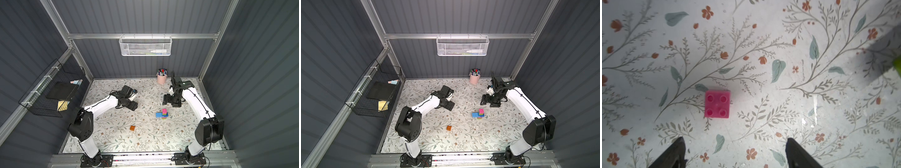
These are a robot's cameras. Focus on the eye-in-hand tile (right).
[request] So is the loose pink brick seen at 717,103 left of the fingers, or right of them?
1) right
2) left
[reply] 2
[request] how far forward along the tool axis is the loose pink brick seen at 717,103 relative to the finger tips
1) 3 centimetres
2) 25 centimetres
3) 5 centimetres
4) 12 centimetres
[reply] 3
